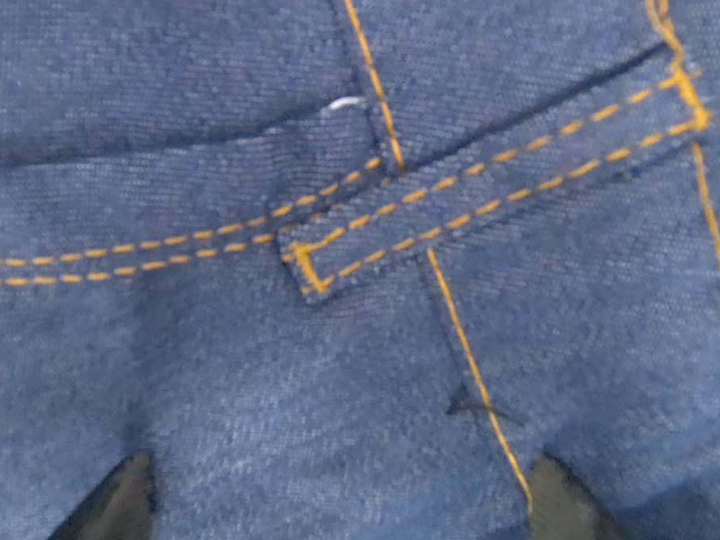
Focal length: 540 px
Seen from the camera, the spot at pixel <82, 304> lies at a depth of 0.086 m.
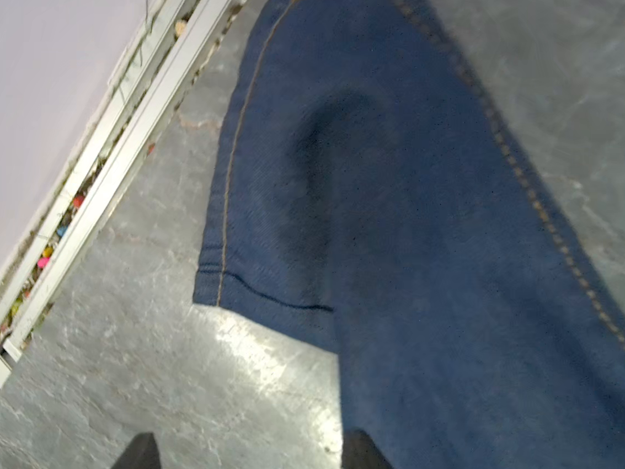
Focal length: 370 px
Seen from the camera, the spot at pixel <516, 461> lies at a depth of 0.168 m.
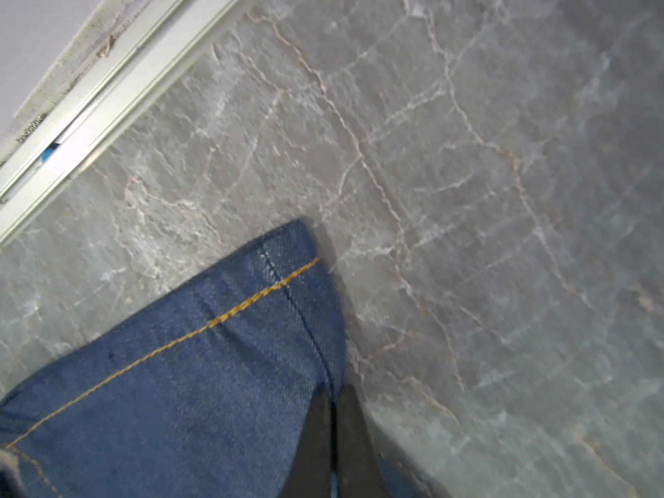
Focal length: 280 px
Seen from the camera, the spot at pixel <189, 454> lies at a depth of 0.108 m.
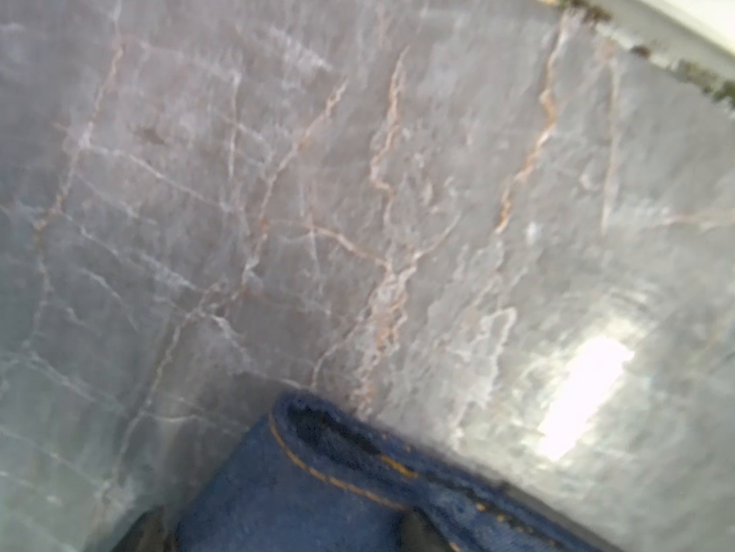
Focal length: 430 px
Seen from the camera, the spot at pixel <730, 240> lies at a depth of 0.091 m.
